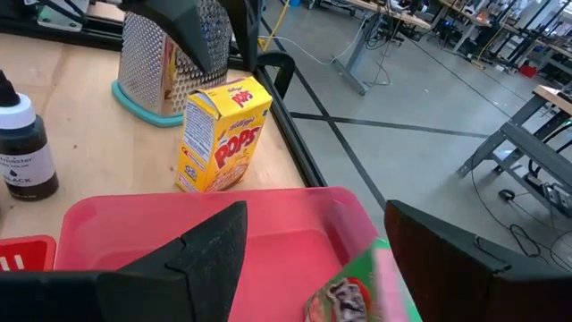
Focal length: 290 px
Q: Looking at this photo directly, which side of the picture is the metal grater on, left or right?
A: Left.
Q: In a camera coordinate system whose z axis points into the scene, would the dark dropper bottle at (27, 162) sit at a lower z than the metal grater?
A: Yes.
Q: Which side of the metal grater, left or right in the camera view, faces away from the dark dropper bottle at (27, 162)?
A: Right.
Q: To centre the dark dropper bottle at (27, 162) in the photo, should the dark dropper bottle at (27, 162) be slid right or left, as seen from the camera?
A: Right.
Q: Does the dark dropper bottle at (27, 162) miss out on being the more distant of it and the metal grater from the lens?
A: Yes.
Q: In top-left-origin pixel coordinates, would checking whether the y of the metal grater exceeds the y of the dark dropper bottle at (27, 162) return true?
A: No.
